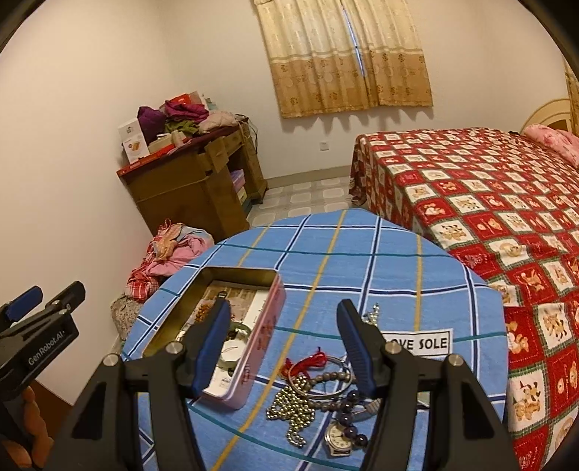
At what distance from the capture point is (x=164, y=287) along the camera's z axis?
405 mm

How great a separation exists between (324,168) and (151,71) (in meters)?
1.95

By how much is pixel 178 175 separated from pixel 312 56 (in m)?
1.56

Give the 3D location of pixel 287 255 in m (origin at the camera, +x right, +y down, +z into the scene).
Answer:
(-0.004, 0.037, 0.415)

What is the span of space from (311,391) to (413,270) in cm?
22.3

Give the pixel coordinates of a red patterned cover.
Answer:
[491,199]

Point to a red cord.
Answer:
(313, 357)

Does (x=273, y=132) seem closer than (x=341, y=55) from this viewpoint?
No

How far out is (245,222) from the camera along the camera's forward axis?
161.8 cm

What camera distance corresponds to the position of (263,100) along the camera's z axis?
1.88 metres

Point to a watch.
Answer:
(337,438)

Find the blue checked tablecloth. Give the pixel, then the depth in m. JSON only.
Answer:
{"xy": [361, 259], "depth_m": 0.358}

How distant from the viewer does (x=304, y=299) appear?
1.071 feet

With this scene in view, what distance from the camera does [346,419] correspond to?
155mm

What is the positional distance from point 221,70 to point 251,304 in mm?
2249

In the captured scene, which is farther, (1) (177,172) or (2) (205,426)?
(1) (177,172)

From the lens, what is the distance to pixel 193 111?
1.35m

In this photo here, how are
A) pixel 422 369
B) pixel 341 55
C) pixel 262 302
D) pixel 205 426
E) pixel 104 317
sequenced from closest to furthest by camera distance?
pixel 422 369 < pixel 205 426 < pixel 262 302 < pixel 104 317 < pixel 341 55

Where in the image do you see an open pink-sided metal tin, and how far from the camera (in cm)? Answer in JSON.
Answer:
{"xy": [267, 322], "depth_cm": 27.4}

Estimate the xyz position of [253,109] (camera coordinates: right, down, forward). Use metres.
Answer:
(-0.332, -1.219, 1.937)

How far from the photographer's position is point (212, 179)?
1201 millimetres

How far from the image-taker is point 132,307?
3.127 ft
